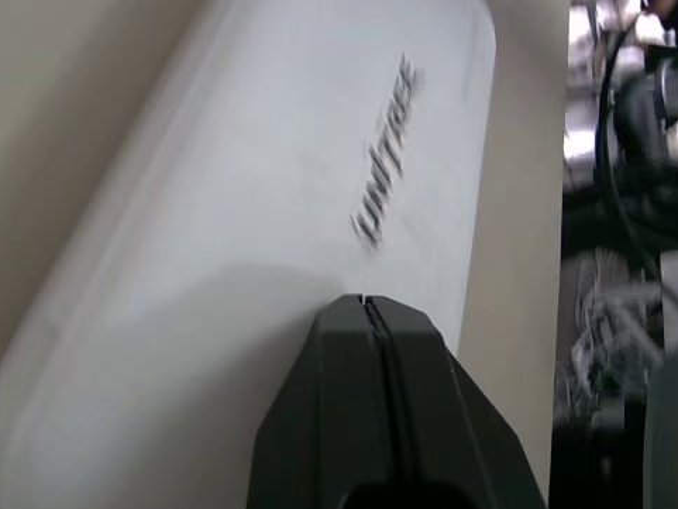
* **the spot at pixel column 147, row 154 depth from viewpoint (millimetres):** 86
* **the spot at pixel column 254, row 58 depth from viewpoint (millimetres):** 102
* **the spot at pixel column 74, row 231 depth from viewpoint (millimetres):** 86
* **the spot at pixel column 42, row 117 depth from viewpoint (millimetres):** 88
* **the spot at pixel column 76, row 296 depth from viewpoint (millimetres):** 73
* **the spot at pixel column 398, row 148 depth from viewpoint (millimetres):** 124
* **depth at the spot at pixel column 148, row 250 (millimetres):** 78
